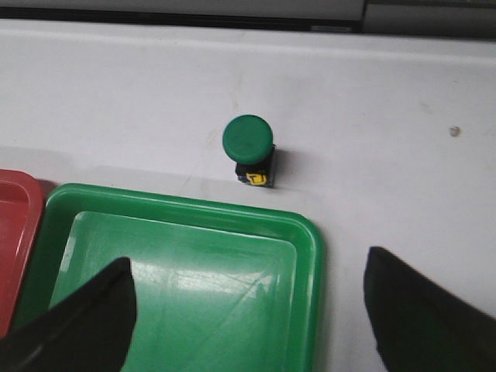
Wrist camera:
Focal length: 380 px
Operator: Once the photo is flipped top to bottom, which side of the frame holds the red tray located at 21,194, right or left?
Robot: left
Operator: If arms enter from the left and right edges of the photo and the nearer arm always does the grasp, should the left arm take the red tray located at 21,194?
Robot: yes
